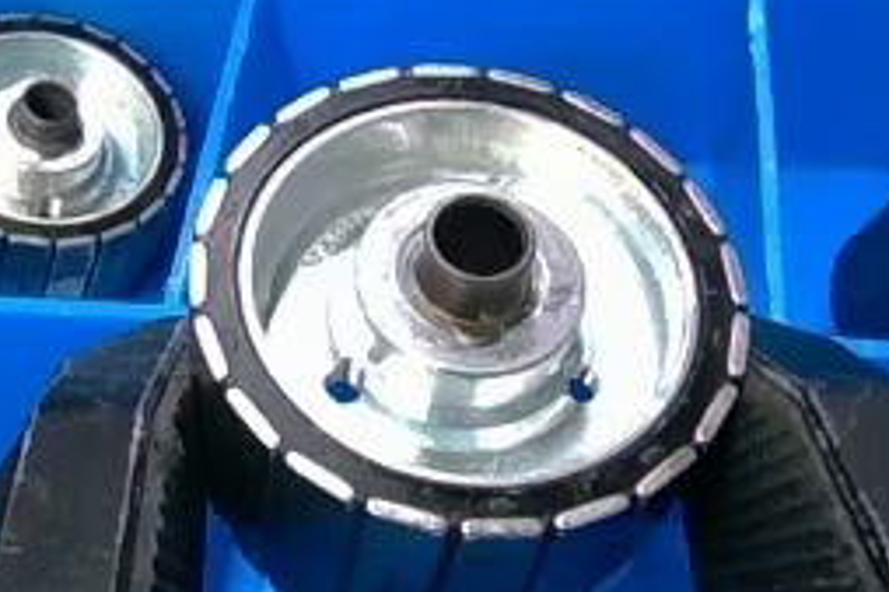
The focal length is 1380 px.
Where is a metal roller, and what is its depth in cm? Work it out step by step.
Position in the image: (474, 303)
Edge pixels: (210, 384), (746, 323)
Span in the image = sqrt((746 - 210)^2 + (384 - 323)^2) = 539 px
Physical span: about 3.4 cm
Depth = focal length * physical span / span in the image = 1380 * 3.4 / 539 = 8.7 cm
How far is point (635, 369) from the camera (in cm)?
8.7
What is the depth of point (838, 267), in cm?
15.4
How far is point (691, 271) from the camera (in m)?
0.09
